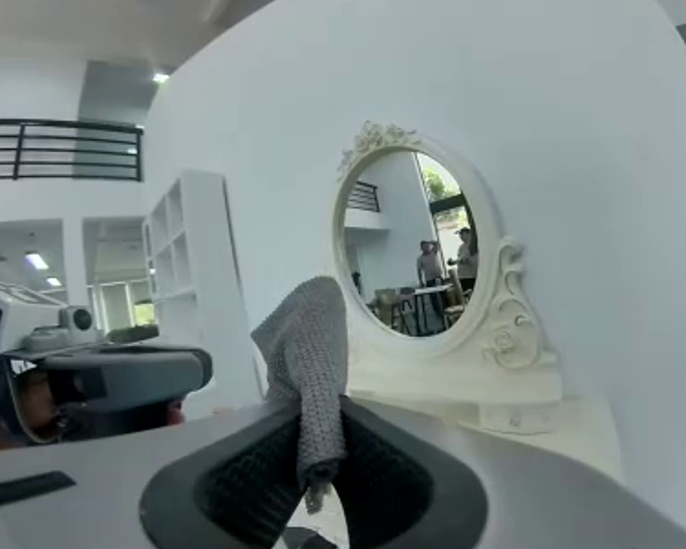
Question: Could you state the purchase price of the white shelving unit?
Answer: The price of the shelving unit cannot be determined from the photo.

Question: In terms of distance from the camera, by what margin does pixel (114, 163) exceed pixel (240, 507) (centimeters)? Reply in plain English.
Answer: Looks like 218.5cm.

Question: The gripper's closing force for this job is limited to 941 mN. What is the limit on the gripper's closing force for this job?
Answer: The gripper's closing force is limited to 941 mN.

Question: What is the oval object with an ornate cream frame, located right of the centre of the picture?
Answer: A mirror.

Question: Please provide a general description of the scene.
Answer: The view shows a bright interior with white walls, in which a dark gripper extends from the bottom of the picture. Pale furniture stands against the walls, and a black railing borders an upper level on the left. Ceiling lights are visible in the background.

